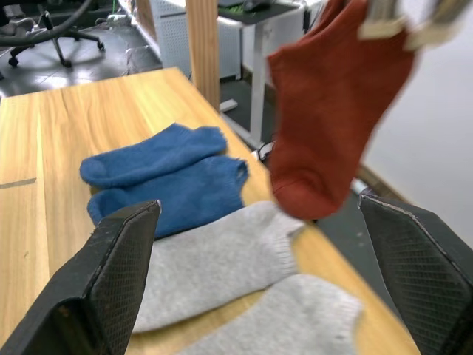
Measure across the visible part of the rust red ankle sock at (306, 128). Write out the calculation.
Physical span ≈ 17.3 cm
Opposite edges: (273, 193), (365, 14)
Span in pixels = √((365 − 273)² + (193 − 14)²) = 201 px
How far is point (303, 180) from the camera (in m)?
0.290
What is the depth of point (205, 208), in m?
0.298
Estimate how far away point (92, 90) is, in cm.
50.2
